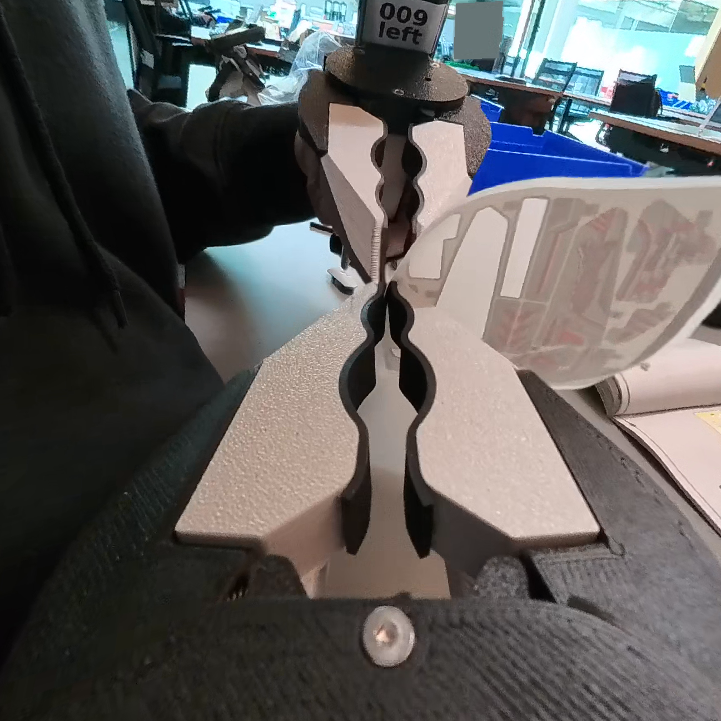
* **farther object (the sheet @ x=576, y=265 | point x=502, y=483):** sheet @ x=576, y=265
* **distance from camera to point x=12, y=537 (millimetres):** 123
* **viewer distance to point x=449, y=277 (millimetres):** 124
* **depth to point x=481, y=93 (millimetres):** 3213
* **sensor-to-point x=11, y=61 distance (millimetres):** 134
